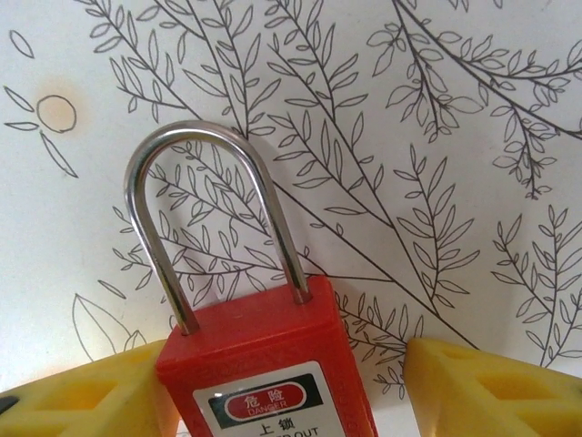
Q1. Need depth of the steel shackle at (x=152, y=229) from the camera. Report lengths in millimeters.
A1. 81 millimeters

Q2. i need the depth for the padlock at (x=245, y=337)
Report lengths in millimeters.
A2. 72 millimeters

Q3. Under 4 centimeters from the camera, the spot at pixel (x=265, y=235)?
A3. No

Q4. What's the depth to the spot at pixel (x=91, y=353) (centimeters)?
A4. 9.4 centimeters

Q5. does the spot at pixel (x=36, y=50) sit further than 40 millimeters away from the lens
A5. Yes

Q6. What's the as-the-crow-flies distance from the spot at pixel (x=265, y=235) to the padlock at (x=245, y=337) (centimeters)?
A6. 2.4 centimeters

